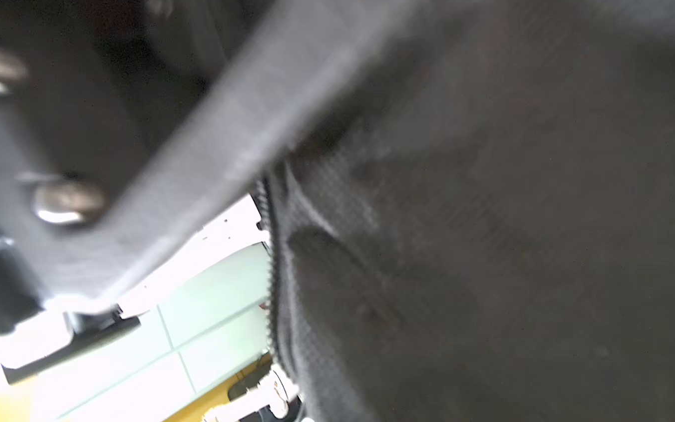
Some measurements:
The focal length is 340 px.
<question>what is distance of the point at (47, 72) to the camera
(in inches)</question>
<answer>2.1</answer>
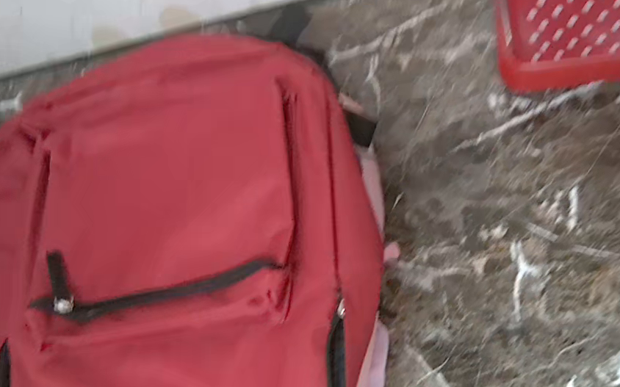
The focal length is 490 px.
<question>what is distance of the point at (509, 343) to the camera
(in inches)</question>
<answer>15.3</answer>
